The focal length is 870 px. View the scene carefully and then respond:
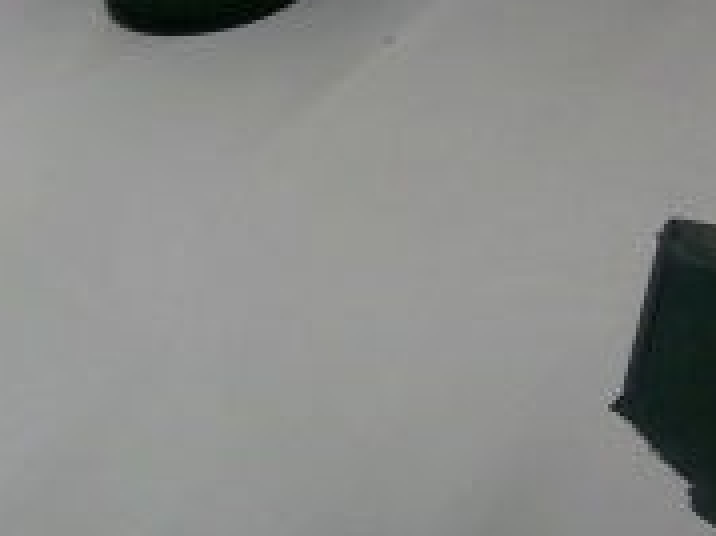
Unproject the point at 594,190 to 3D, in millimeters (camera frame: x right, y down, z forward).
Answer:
(54, -18, 223)

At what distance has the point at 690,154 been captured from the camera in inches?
9.07

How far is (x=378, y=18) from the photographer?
298 millimetres

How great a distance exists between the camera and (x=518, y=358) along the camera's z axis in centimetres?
18.5

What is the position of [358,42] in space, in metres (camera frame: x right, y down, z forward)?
(-0.001, -0.073, 0.287)

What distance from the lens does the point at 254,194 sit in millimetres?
232

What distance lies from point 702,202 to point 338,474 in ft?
0.357

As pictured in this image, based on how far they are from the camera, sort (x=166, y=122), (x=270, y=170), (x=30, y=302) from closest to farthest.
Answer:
(x=30, y=302), (x=270, y=170), (x=166, y=122)

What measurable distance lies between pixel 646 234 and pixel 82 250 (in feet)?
0.440

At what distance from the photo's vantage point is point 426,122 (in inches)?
9.82

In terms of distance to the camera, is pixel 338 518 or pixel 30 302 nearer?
pixel 338 518

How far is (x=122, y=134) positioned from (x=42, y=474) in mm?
124

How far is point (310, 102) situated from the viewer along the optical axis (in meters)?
0.263

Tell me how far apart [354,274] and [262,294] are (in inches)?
0.85

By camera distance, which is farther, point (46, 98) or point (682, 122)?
point (46, 98)

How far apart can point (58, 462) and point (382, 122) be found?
5.23 inches

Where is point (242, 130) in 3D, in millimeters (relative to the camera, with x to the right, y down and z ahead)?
(-34, -41, 255)

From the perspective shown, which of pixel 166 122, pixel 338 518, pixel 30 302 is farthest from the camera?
pixel 166 122

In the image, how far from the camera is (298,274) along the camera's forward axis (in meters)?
0.207

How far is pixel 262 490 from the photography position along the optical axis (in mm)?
163

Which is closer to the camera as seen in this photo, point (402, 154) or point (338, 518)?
point (338, 518)

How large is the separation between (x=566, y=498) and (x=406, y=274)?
0.064 metres

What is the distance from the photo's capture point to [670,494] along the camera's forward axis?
6.33 inches
